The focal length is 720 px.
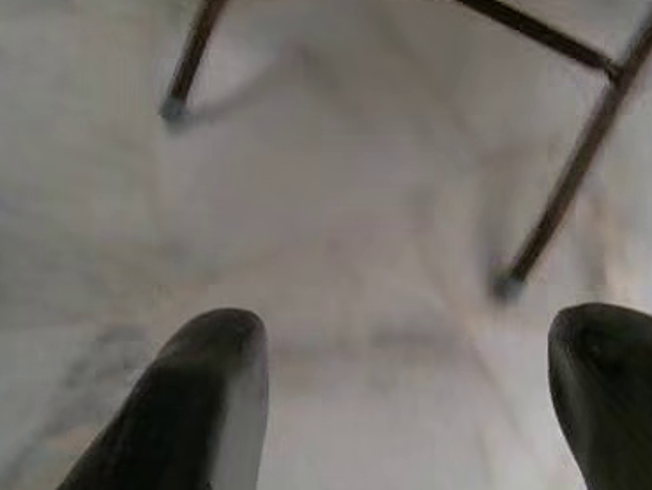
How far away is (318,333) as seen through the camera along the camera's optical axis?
73.8cm

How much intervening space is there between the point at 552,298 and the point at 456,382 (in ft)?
0.447

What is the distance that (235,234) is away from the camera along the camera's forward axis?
781mm

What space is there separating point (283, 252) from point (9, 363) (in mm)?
311

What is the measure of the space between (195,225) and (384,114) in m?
0.247

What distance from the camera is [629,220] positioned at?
77.6cm

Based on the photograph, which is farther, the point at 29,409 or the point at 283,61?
the point at 283,61

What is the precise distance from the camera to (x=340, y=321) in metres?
0.743

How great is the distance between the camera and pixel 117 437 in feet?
0.207

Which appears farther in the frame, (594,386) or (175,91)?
(175,91)

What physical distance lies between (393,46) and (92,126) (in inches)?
13.87

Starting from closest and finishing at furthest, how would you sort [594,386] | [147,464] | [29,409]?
[147,464]
[594,386]
[29,409]

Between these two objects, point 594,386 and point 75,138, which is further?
point 75,138

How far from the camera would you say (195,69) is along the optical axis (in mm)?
780

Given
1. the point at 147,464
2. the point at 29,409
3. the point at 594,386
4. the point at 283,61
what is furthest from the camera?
the point at 283,61

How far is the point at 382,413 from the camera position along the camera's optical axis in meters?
0.702

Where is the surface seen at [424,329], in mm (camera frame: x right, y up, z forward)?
(99, -87, 734)

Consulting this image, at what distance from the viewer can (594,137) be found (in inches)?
26.77

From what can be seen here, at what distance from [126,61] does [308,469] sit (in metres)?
0.495

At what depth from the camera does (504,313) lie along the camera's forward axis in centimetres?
73.8

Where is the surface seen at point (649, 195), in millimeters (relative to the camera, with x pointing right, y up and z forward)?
(349, 53, 787)

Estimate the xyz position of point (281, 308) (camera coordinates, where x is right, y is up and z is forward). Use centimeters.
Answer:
(-4.9, -6.7, 75.1)
